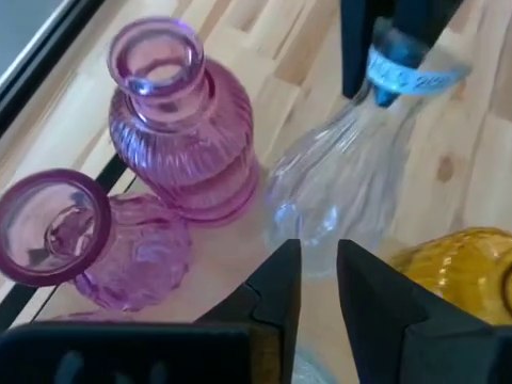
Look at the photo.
How far should the end effector advance along its axis to be level with the yellow vase seen at (500, 277)? Reply in plain English. Answer: 0.7 inches in the pointing direction.
In the tool frame, what's the up-or-down component of the offset to the pink ribbed vase seen at (180, 121) from the tool axis? Reply in plain English. Answer: 1.5 inches up in the wrist view.
Distance the end effector must still advance to come level with the pink ribbed vase seen at (180, 121)? Reply in plain English. Answer: Close to 1.2 inches.
